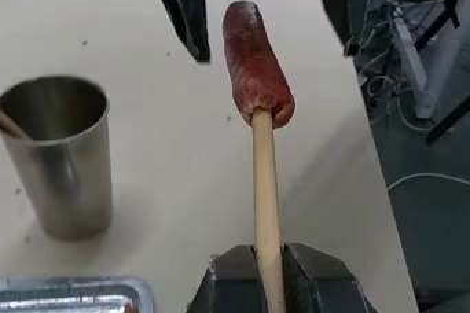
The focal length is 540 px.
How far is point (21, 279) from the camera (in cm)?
28.9
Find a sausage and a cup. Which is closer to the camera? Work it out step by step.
Sausage: at (260, 85), depth ~ 12.9 cm
Cup: at (63, 168), depth ~ 28.3 cm
Comparison: 12.9 < 28.3
Answer: sausage
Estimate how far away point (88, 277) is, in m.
0.29
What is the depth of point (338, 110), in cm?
41.5
